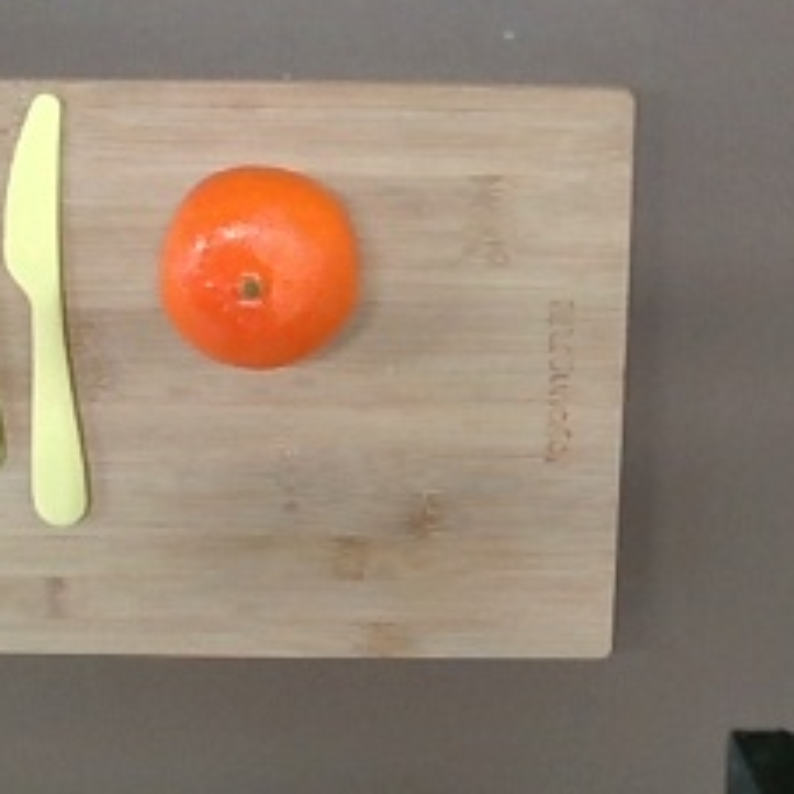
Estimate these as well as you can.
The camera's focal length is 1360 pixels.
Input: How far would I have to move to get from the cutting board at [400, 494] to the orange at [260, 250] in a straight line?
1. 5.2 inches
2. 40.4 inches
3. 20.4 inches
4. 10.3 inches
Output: 1
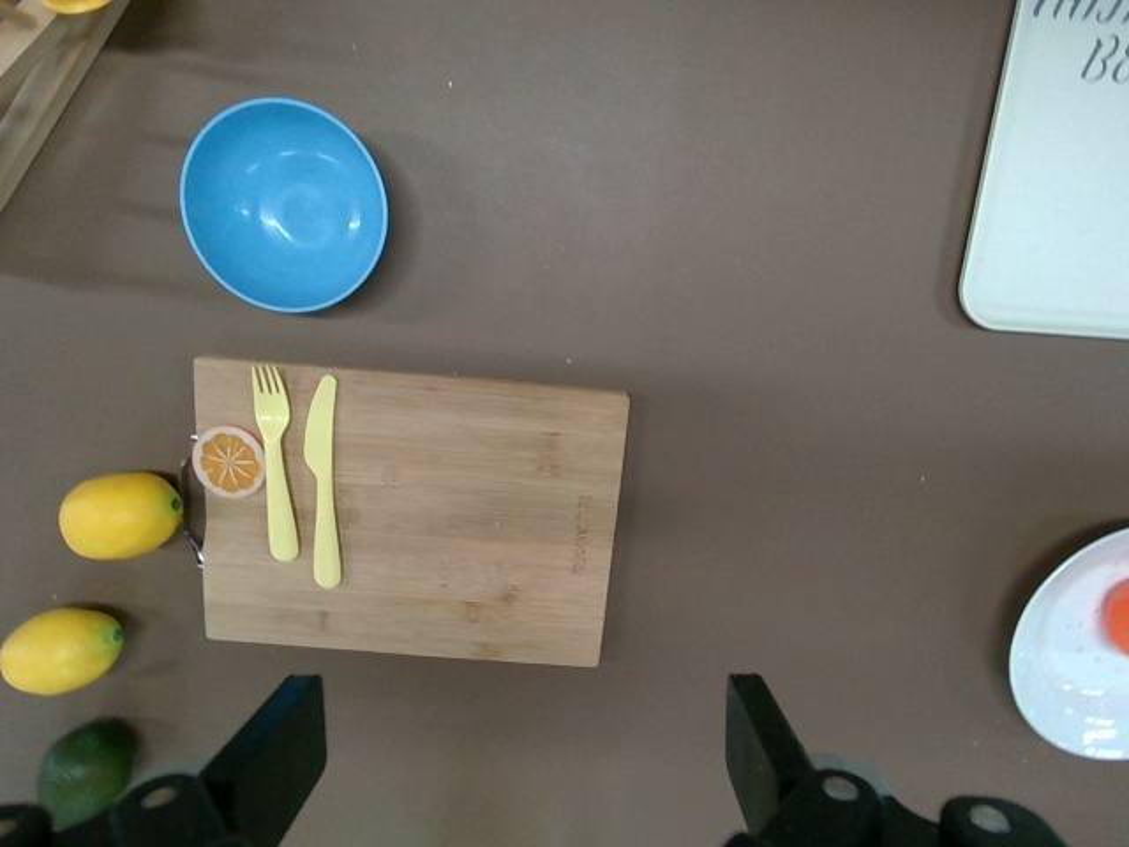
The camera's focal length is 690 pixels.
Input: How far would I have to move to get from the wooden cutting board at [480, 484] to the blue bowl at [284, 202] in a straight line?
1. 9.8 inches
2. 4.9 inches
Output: 1
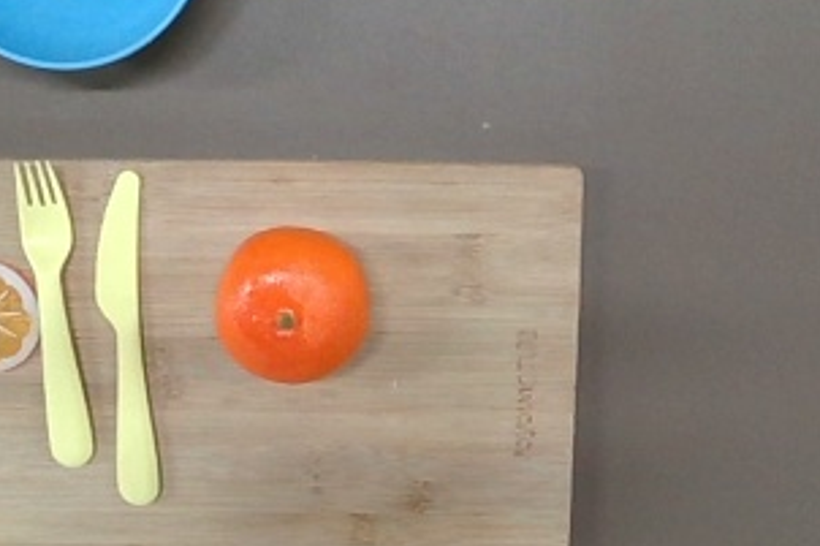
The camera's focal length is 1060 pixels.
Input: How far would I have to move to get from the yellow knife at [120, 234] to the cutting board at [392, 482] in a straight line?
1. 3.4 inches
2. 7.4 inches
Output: 2
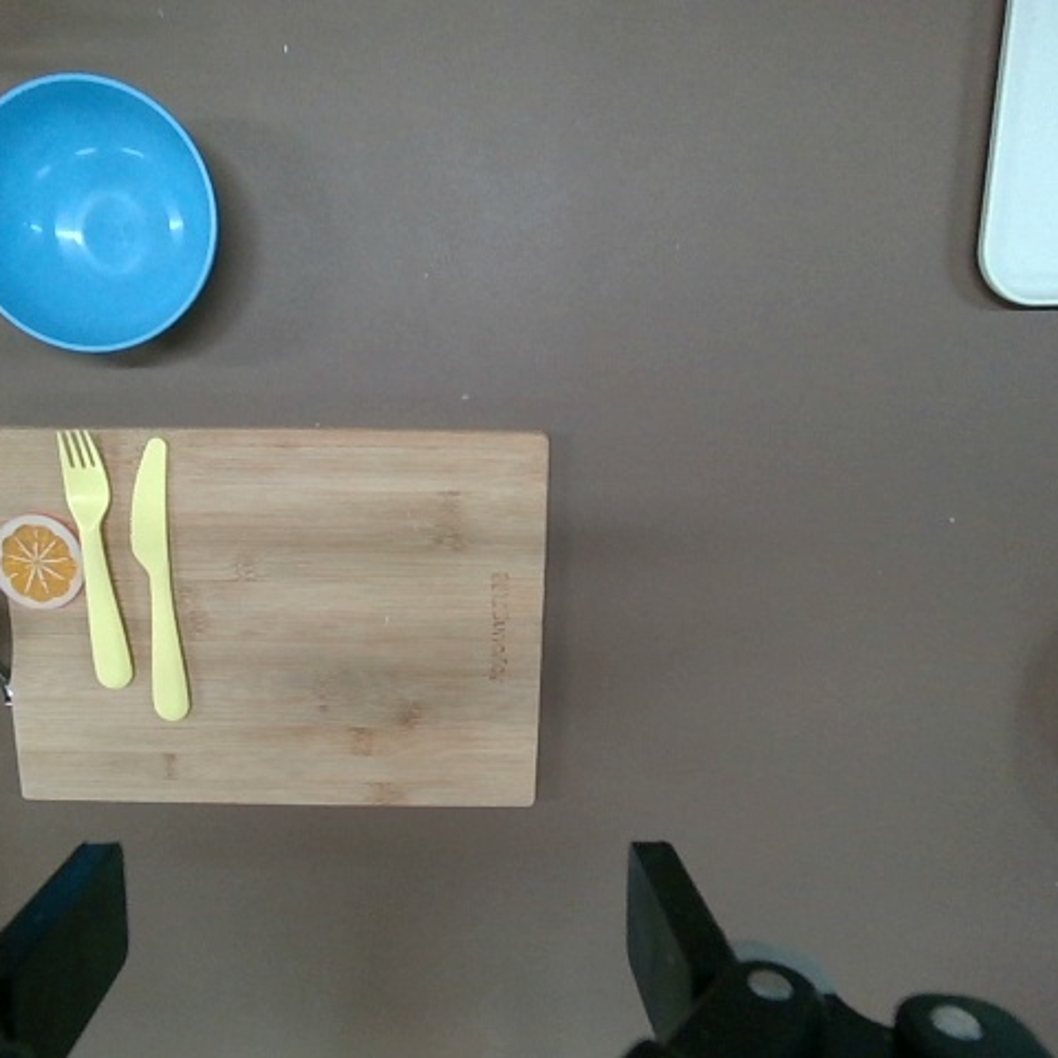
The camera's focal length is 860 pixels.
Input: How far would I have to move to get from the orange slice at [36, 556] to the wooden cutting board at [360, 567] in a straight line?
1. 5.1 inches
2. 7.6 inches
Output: 2
